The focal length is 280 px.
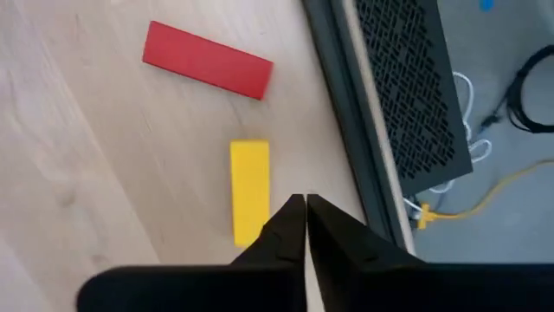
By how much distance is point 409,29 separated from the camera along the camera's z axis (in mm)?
449

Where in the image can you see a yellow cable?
[425,217]

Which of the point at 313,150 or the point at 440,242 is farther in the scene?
the point at 440,242

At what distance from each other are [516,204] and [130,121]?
5.052 feet

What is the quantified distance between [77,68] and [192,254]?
0.15m

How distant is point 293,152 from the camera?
201 mm

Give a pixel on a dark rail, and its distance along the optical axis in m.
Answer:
(346, 130), 0.187 m

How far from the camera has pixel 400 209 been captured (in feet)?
0.67

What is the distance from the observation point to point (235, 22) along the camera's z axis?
17.8 centimetres

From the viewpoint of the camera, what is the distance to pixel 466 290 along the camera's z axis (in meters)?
0.04

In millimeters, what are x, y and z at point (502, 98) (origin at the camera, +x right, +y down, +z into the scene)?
(872, -230, 1077)

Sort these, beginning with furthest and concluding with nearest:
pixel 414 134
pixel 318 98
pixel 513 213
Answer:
1. pixel 513 213
2. pixel 414 134
3. pixel 318 98

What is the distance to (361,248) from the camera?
6.5 cm

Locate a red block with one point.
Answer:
(209, 59)

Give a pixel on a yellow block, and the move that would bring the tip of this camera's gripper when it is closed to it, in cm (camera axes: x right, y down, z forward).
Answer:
[249,191], offset (-3.0, 0.4, 8.3)

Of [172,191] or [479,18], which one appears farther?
[479,18]

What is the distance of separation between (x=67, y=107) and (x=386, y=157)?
21.8 cm

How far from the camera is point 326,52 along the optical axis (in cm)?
17.4

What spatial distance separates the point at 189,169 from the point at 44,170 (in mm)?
100

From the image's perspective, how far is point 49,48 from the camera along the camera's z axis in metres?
0.17

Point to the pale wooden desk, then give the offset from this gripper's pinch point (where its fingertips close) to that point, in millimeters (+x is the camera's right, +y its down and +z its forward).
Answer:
[87,174], offset (-145, -6, 87)

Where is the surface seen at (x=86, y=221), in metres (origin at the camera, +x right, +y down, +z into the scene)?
(-0.142, 0.047, 0.205)

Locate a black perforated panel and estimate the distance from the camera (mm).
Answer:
(407, 87), 474 mm
